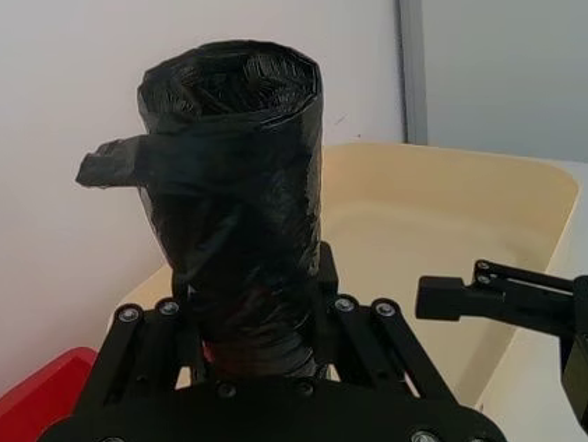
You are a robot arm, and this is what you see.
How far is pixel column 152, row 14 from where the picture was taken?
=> The depth is 42.1 centimeters.
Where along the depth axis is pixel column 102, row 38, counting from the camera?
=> I'd estimate 38.3 centimeters.
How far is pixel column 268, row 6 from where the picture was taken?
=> Its depth is about 55.8 centimeters.
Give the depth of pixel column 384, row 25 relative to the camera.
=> Looks like 82.7 centimeters.
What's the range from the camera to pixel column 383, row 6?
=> Approximately 81.0 centimeters.
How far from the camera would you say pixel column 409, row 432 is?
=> That's 10.4 centimeters.
